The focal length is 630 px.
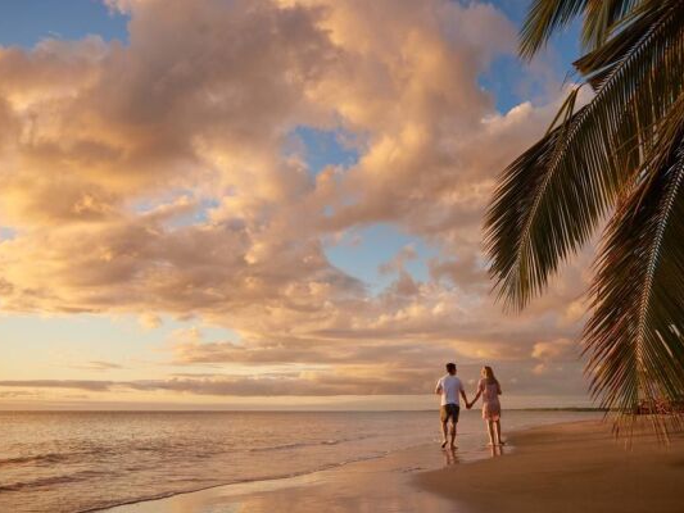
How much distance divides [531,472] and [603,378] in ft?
19.7

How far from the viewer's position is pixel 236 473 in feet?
46.6

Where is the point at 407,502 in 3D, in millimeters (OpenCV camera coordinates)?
(807, 3025, 7737)

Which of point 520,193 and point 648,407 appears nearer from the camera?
point 648,407

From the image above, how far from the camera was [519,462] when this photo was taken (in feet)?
35.8

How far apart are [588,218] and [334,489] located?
6.30m

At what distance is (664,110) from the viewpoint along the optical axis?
15.1 feet

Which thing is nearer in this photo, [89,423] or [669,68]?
[669,68]

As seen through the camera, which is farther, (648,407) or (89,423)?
(89,423)

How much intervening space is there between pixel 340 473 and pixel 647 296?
31.0 feet

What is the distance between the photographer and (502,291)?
5.17m

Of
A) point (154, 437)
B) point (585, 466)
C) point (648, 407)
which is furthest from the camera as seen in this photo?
point (154, 437)

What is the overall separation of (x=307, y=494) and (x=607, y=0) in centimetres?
732

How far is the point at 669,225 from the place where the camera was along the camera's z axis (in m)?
3.96

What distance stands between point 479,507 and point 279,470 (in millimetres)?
8672

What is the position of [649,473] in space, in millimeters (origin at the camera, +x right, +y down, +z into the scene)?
(4111, 2903, 8311)

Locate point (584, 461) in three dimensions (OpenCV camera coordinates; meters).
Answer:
(4.00, 3.38, 10.30)

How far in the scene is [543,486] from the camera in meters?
7.88

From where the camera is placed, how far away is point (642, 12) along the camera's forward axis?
14.5ft

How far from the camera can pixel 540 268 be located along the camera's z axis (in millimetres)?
4929

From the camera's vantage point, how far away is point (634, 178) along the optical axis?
430 centimetres

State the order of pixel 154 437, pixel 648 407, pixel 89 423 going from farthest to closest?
pixel 89 423 > pixel 154 437 > pixel 648 407

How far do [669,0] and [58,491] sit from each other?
13.3 metres
